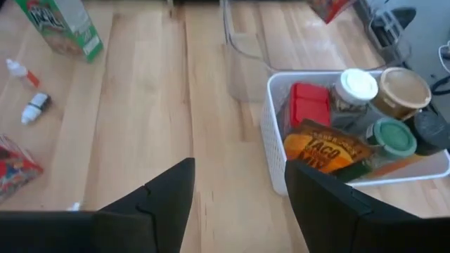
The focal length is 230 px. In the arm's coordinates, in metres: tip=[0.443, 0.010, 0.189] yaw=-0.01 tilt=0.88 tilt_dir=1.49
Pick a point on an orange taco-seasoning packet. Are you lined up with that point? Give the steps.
Orange taco-seasoning packet: pixel (327, 150)
Where the gripper would land if lowered straight down: (219, 222)
Offset right in the image ≈ 0.112 m
Offset up in the image ≈ 0.064 m
Image right, in the arm's axes = (cos(yaw), sin(yaw)) = (cos(-0.01), sin(-0.01)) = (1.000, -0.010)
Image up, in the arm's axes = (-sin(yaw), cos(yaw)) = (0.010, 1.000)
Move = offset right * image right + offset up * image up = 0.112 * (1.000, -0.010) + 0.064 * (0.010, 1.000) = (0.113, 0.063) m
Goal = tip + move = (0.443, 0.010) + (0.113, 0.063) = (0.556, 0.073) m
Length of the move = sqrt(0.113^2 + 0.063^2) = 0.129 m
Lined up (within 0.02 m)? 0.129 >= 0.02, so no
